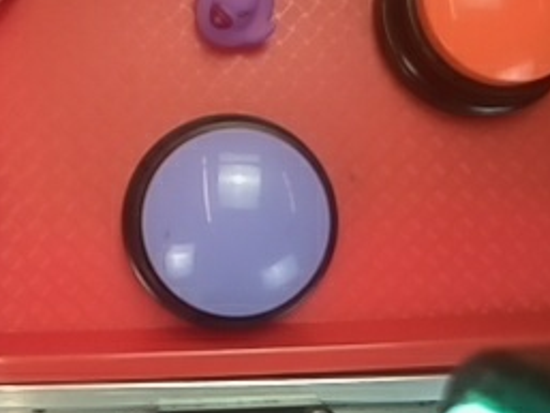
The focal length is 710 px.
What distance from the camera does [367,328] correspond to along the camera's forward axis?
295 mm

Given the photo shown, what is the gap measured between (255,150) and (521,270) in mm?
129

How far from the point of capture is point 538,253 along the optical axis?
0.313 m

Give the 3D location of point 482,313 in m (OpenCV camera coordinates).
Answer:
(0.087, 0.045, 0.307)

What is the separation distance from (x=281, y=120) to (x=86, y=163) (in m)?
0.083

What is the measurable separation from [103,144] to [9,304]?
0.076 metres

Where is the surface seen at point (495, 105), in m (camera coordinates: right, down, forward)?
(0.090, -0.041, 0.300)

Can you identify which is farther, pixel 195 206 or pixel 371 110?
pixel 371 110

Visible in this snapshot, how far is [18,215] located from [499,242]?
20.2 centimetres

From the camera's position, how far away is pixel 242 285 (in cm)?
26.5

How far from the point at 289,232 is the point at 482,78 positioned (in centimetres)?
9.7

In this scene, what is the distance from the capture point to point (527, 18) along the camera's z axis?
0.284m

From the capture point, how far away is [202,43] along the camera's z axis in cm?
29.7

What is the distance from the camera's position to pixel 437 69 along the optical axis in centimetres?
29.0

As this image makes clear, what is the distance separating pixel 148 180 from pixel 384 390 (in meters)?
0.127

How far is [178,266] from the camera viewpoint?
0.262 meters

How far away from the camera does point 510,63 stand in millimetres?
284

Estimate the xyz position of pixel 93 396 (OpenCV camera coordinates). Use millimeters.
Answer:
(-72, 76, 275)

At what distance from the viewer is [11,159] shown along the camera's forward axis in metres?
0.281
